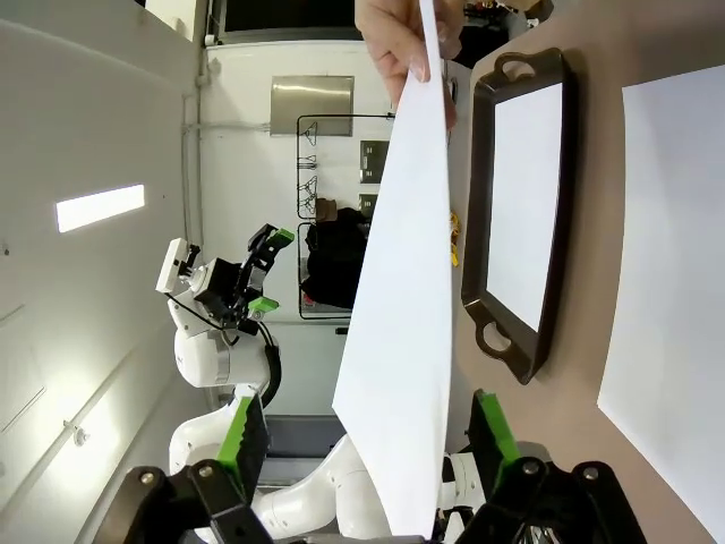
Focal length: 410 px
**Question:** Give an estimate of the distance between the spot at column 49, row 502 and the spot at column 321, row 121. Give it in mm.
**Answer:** Approximately 4041 millimetres.

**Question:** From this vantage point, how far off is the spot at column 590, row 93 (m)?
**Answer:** Approximately 0.329 metres.

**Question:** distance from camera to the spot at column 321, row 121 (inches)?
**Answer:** Approximately 158.1 inches.

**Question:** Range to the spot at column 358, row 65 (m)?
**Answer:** Approximately 3.857 metres.

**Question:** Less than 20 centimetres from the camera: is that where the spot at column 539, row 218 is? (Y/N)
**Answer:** N.

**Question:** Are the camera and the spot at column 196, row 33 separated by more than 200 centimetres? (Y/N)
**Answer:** Y.

